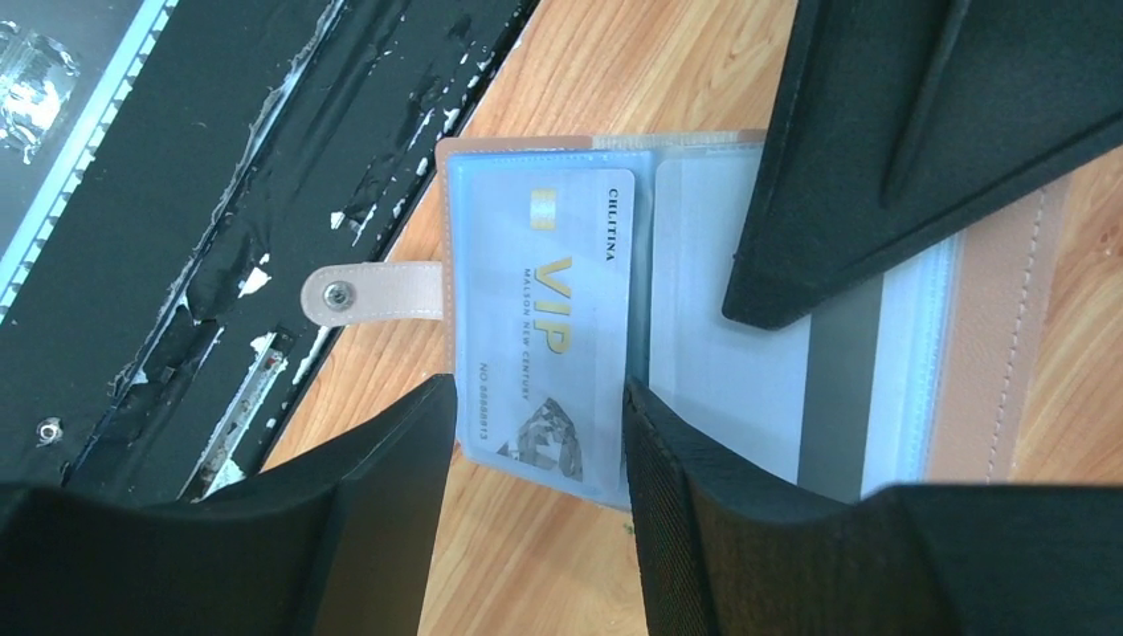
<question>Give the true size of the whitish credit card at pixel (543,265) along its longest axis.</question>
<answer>84mm</answer>
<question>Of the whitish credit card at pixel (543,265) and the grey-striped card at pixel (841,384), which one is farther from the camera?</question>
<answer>the whitish credit card</answer>
